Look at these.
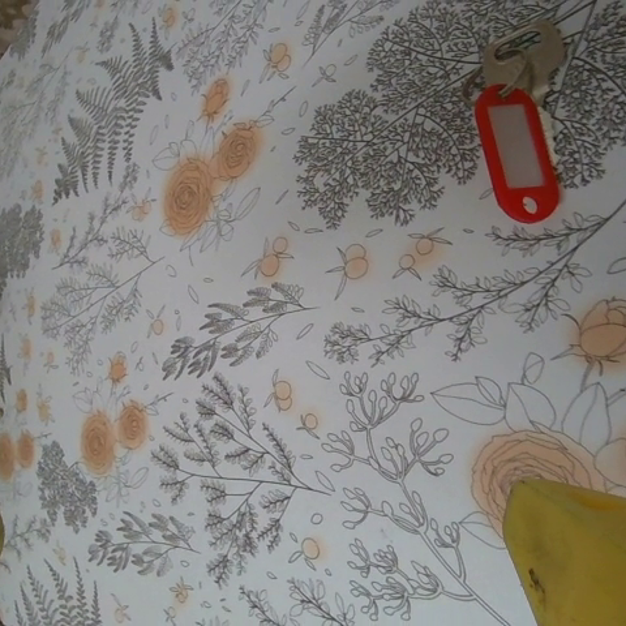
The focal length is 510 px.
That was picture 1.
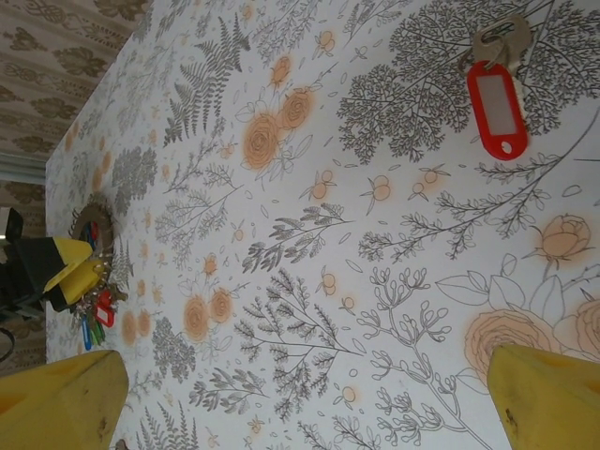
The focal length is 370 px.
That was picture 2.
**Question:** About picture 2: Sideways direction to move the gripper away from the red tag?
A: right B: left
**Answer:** B

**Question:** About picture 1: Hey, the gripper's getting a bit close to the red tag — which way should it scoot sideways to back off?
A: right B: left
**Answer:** B

